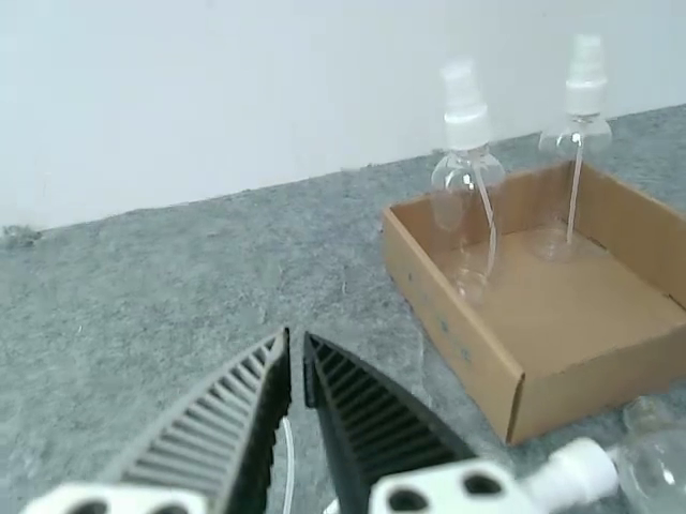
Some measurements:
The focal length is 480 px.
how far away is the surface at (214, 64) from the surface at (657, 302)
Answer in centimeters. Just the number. 37.1
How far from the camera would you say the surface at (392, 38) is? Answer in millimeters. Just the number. 425
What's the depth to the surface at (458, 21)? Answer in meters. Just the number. 0.429
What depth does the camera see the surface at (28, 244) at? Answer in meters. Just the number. 0.434
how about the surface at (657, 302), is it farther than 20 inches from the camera no
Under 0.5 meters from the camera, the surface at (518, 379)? yes
